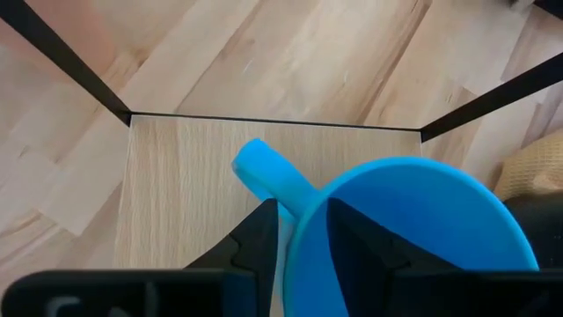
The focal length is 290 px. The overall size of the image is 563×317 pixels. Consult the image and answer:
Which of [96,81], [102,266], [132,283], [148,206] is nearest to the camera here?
[132,283]

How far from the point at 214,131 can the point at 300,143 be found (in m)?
0.057

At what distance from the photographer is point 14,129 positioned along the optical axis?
21.4cm

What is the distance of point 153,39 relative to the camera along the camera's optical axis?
24.1 centimetres

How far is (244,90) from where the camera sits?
9.43 inches

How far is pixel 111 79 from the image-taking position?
23.0 centimetres

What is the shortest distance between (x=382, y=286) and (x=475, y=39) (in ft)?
1.028

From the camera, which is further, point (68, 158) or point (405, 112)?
point (405, 112)

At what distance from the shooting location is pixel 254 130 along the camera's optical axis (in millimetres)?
190

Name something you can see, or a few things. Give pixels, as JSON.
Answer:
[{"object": "handle", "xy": [266, 173]}]

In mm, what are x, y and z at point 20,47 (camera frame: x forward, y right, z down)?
(228, -206, -90)

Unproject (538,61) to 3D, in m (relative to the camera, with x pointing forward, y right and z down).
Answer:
(0.283, 0.259, -0.099)

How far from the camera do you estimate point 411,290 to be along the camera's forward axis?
0.174ft

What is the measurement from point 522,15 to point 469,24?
63 millimetres

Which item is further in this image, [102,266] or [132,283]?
[102,266]

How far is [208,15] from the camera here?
25.3 cm

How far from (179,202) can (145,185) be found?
23 millimetres

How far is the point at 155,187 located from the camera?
0.177 metres
